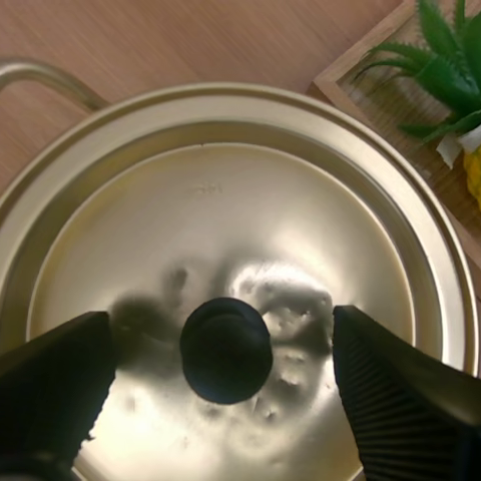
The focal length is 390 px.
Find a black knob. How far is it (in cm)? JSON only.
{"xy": [224, 345], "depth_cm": 10.2}
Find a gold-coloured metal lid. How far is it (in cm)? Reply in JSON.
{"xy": [193, 194], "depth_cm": 13.3}
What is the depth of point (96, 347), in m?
0.110
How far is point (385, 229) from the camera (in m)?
0.139
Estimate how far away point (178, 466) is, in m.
0.127
